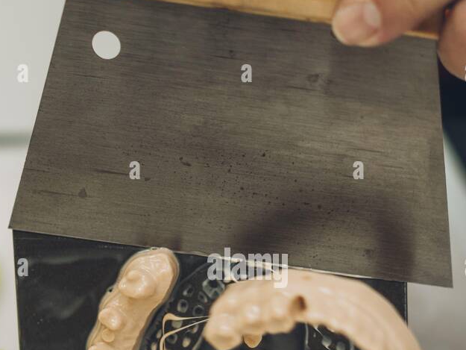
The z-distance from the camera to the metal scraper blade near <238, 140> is 18.2 inches.
